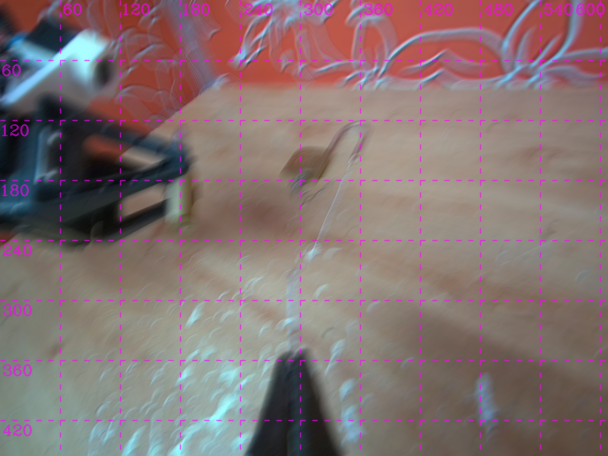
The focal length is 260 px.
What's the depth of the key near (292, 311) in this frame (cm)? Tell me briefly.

Approximately 24.6 cm.

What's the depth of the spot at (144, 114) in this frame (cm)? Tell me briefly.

Estimated at 64.5 cm.

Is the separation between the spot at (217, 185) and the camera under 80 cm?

Yes.

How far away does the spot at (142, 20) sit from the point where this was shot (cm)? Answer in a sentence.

That's 58.6 cm.

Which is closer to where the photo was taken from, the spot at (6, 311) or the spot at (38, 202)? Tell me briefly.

The spot at (38, 202).

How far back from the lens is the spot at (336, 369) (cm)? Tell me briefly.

Close to 21.1 cm.

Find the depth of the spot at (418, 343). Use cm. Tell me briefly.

Estimated at 20.9 cm.

